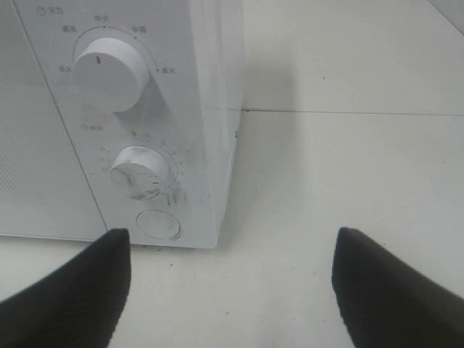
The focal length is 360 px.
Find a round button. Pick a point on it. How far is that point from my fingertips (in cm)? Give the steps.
Where the fingertips would meet: pixel (232, 254), depth ≈ 12.0 cm
Round button: pixel (159, 224), depth ≈ 29.3 cm
Forward = object depth − fingertip depth = 29.3 − 12.0 = 17.3 cm
Right of the fingertips ≈ -5.9 cm
Down from the fingertips ≈ 2.1 cm
Total distance = √(forward² + right² + down²) = √(17.3² + (-5.9)² + 2.1²) = 18.4 cm
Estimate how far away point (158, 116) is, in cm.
22.5
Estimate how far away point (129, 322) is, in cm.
28.0
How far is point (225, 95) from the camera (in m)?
0.320
